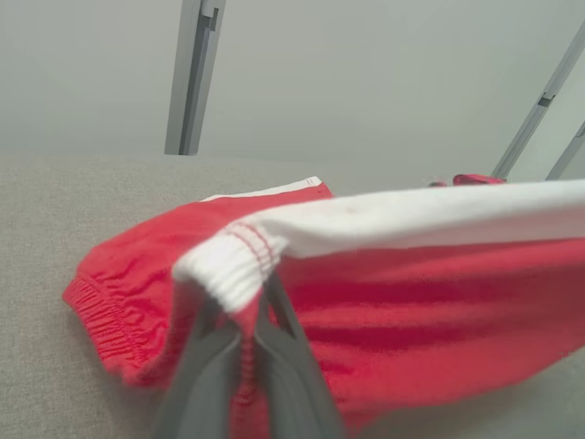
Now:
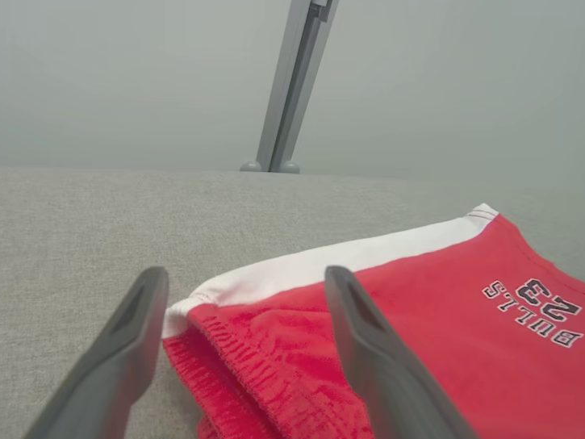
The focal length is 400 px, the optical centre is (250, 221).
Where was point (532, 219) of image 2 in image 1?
[372, 183]
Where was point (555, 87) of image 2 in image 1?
[423, 87]
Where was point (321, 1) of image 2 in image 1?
[208, 13]
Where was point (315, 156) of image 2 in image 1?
[219, 149]
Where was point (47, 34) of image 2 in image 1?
out of view
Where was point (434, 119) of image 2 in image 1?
[322, 115]
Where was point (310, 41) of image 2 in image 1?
[203, 47]
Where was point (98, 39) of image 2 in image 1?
[6, 44]
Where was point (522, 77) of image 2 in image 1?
[394, 79]
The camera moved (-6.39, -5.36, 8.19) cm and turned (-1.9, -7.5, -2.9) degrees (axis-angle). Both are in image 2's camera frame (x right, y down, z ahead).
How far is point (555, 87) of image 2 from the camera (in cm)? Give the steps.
Same point in image 1: (423, 87)
Lens distortion: too large to triangulate
Depth by eye ≈ 73.8 cm
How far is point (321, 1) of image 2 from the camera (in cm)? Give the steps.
Same point in image 1: (208, 13)
Lens distortion: small
Without the rotation = (208, 13) rotated by (1.9, 7.5, 2.9) degrees = (271, -4)
Parallax in x = 271 - 321 = -50 px
Pixels from centre = 271 - 250 = 21 px
Depth = (focal length × move right - pixels from centre × move ahead) / parallax = (400 × (-6.39) - 21 × 8.19) / (-50) = (-2556 - 171.99) / (-50) = -2727.99 / (-50) = 54.6 cm
